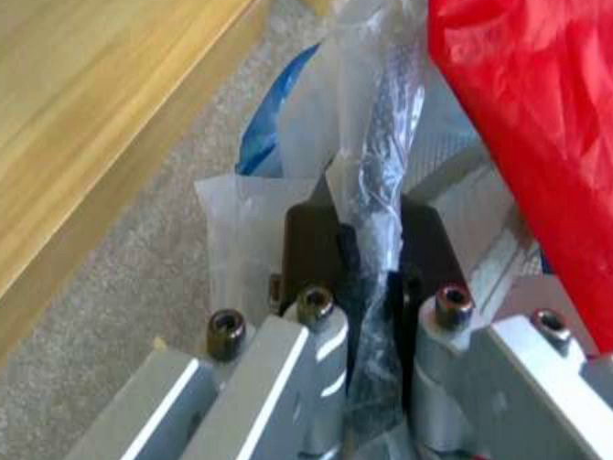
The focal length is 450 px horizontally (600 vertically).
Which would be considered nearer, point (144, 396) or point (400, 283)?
point (144, 396)

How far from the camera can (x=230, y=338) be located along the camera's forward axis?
0.304 ft

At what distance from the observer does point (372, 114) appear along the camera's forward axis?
4.47 inches

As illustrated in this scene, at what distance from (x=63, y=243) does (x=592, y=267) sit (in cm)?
35.7

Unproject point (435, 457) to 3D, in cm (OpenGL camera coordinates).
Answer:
(2.8, -3.8, -9.9)

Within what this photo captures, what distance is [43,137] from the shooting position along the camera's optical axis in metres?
0.34

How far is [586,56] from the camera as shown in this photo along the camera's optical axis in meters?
0.09

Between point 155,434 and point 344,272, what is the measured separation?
0.05 metres

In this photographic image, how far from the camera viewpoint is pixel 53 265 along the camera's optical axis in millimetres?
354

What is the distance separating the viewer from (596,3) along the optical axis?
0.299 feet

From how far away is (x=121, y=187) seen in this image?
39.5 cm

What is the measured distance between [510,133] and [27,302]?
0.36 m

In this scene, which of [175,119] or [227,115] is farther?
[227,115]

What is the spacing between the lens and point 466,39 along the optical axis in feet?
0.33

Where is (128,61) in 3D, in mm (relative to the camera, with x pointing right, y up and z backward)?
(-152, 108, -376)

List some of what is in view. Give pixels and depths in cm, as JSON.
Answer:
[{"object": "bag", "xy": [380, 171], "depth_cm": 11.2}]

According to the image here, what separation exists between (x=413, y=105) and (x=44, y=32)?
0.36 metres

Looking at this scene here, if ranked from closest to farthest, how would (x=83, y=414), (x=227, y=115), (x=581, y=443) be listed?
(x=581, y=443) → (x=83, y=414) → (x=227, y=115)
